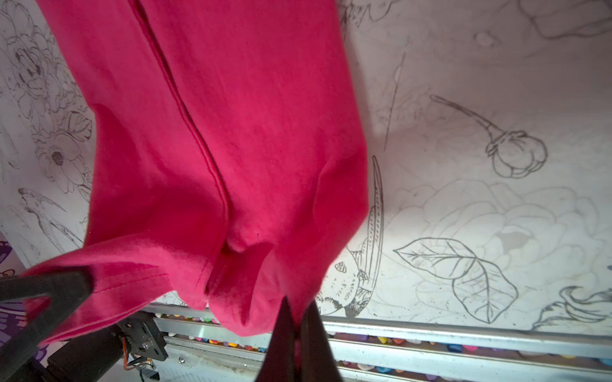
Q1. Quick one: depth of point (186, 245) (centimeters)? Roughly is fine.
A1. 15 centimeters.

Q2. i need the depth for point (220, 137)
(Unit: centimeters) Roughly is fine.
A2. 13 centimeters.

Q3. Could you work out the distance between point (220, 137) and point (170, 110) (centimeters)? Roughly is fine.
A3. 4 centimeters.

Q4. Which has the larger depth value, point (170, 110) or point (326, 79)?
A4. Point (170, 110).

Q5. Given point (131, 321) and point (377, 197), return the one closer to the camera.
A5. Point (377, 197).

